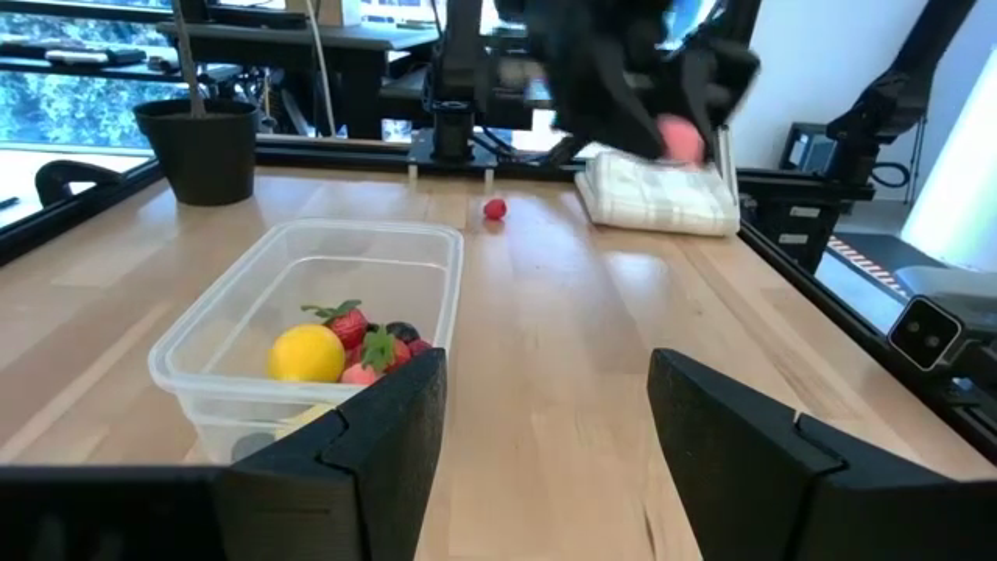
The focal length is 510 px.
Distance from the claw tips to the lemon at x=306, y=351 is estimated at 8.1in.
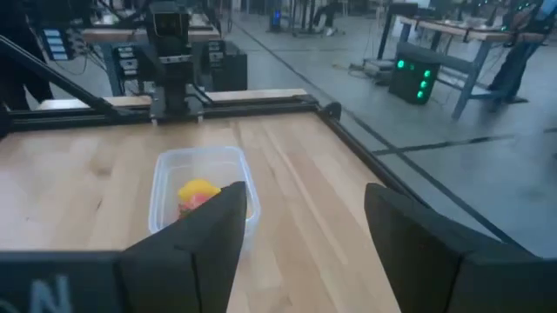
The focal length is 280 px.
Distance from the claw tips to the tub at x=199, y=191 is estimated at 13.4in.
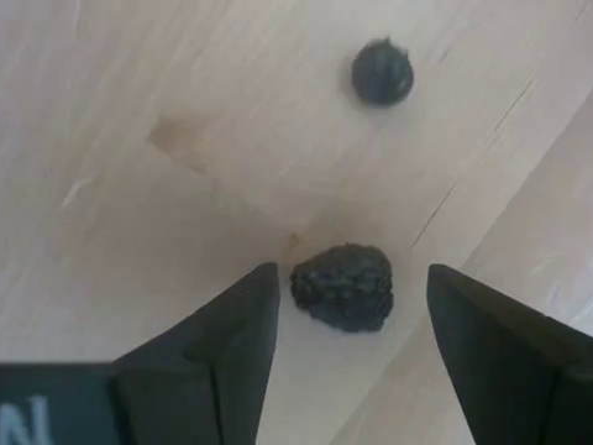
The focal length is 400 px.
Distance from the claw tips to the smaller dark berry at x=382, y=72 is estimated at 2.3in.
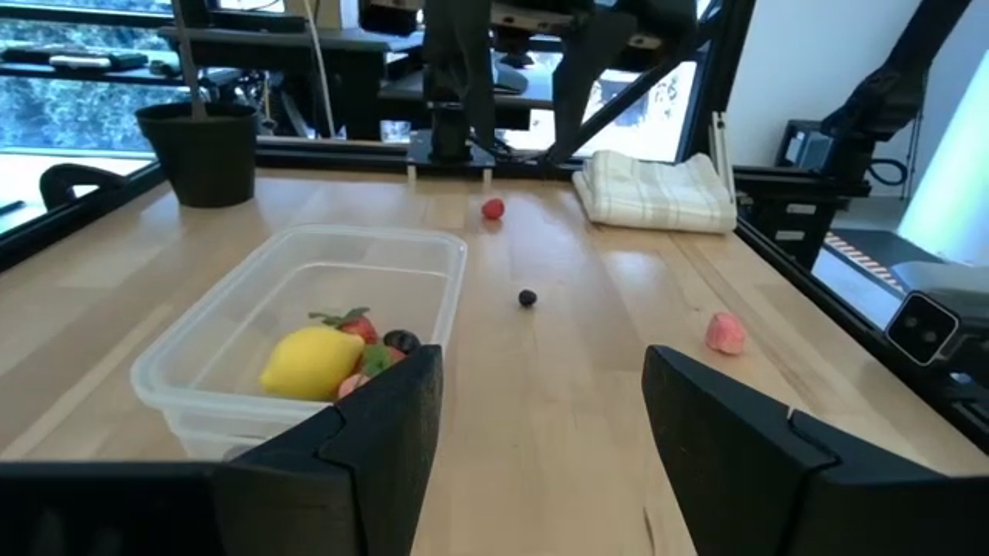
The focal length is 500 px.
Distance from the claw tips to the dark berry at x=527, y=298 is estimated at 12.1in.
